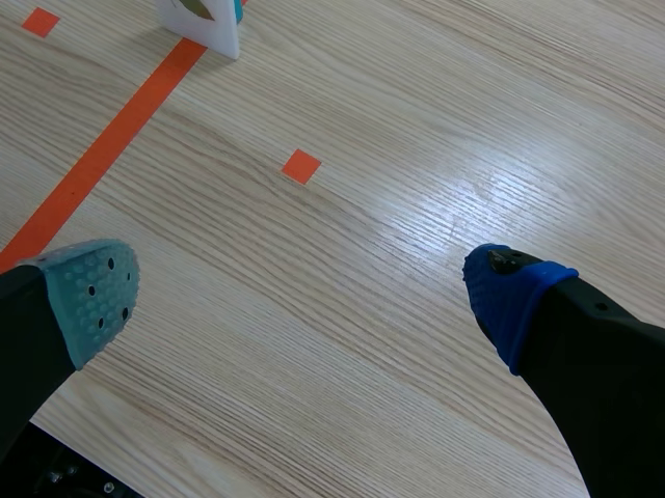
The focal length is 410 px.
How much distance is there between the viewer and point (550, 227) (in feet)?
0.895

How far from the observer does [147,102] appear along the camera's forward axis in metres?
0.282

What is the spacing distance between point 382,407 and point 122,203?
20.8cm

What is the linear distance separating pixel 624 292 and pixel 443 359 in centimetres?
13.3

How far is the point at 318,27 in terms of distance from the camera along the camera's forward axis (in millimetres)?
307

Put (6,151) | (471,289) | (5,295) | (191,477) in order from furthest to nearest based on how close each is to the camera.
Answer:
(6,151) > (191,477) > (471,289) > (5,295)

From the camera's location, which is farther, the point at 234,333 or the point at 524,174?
the point at 524,174

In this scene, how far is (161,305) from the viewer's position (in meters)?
0.245

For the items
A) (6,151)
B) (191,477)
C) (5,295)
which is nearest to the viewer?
(5,295)

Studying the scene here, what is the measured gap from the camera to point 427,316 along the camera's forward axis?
0.253 m

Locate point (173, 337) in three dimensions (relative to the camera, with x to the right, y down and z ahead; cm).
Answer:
(-9.8, 5.4, 24.1)

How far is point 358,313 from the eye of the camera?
251 mm

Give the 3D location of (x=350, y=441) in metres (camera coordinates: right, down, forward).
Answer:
(0.007, 0.112, 0.231)

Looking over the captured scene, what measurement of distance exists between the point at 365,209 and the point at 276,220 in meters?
0.058

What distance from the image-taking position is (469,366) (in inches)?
9.70

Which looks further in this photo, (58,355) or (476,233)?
(476,233)

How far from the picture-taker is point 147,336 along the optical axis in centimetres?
24.0

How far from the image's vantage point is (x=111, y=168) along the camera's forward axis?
0.877 feet

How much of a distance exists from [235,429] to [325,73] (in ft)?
0.806

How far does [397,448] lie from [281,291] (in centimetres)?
11.4

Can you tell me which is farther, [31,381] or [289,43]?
[289,43]

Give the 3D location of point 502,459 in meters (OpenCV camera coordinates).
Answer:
(0.095, 0.123, 0.233)

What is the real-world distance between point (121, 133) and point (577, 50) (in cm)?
34.6
